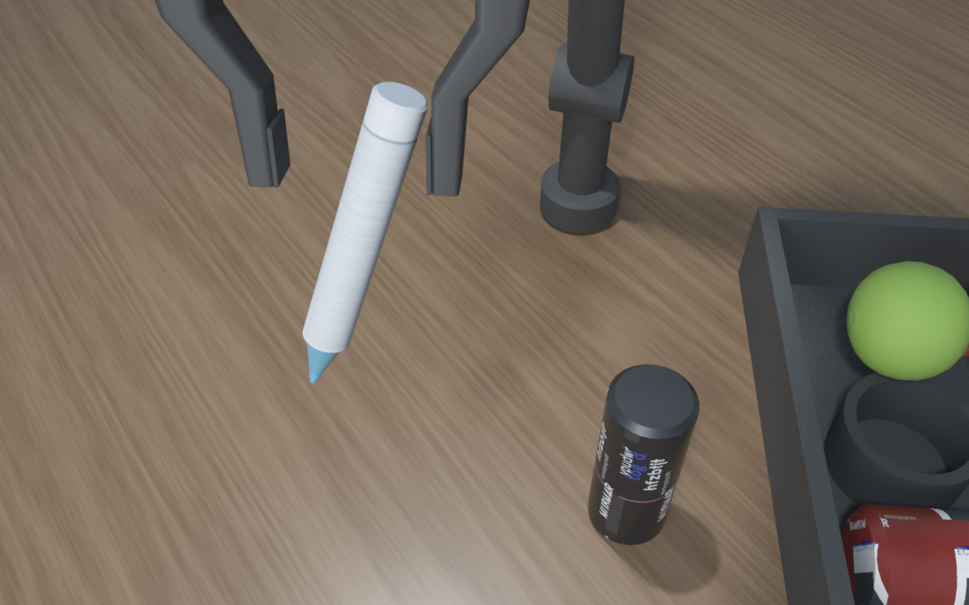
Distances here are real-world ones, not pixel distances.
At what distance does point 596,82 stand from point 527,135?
20.7 centimetres

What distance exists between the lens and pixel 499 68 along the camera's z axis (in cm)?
97.5

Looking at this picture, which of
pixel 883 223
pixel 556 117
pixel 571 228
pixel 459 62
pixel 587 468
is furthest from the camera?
pixel 556 117

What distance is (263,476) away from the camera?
2.091 ft

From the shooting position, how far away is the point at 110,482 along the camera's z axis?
0.634 meters

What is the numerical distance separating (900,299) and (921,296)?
0.49 inches

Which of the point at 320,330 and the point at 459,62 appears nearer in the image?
the point at 459,62

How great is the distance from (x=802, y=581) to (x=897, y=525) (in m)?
0.065

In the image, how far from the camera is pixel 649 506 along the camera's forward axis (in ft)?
1.845

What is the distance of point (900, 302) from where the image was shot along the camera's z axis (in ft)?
1.925

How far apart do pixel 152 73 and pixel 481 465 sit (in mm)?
597

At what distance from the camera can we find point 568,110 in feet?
2.366

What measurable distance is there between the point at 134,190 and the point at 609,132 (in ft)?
1.438

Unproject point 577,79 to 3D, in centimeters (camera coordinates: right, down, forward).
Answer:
(7.2, -17.2, 69.8)

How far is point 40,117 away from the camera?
35.97 inches

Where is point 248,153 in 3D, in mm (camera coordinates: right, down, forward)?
(-68, -43, 262)

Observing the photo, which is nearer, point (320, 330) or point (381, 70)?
point (320, 330)

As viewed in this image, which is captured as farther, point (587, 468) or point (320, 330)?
point (587, 468)

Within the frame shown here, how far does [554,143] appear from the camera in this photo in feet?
2.918

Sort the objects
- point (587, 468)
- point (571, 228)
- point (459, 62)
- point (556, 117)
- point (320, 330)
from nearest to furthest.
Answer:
point (459, 62)
point (320, 330)
point (587, 468)
point (571, 228)
point (556, 117)

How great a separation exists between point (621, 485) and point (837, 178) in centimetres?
45.5

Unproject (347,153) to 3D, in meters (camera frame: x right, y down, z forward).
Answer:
(-0.133, -0.144, 0.877)

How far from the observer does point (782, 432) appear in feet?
2.009
